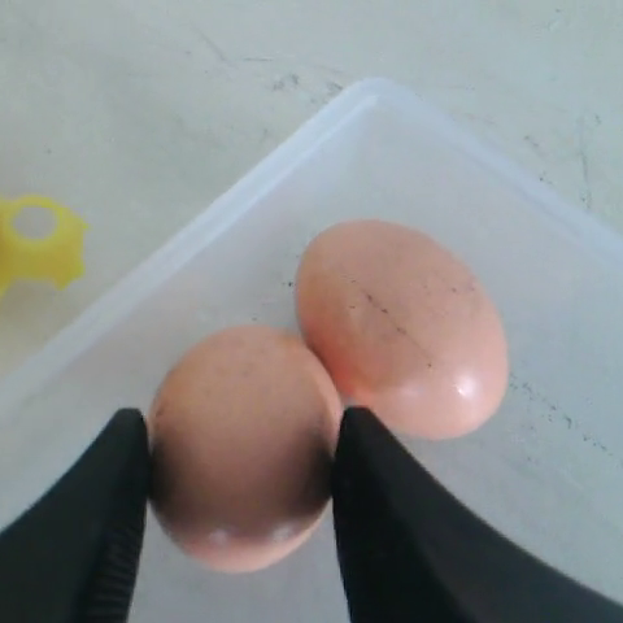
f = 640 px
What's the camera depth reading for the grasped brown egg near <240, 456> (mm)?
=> It's 103 mm away.
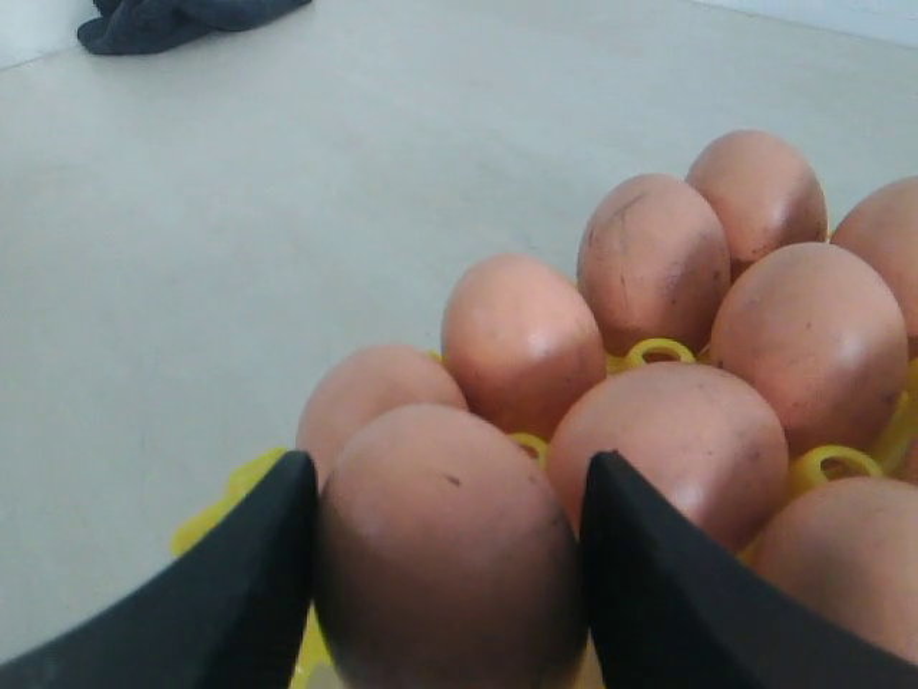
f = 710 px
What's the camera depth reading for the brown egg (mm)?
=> It's 93 mm away.
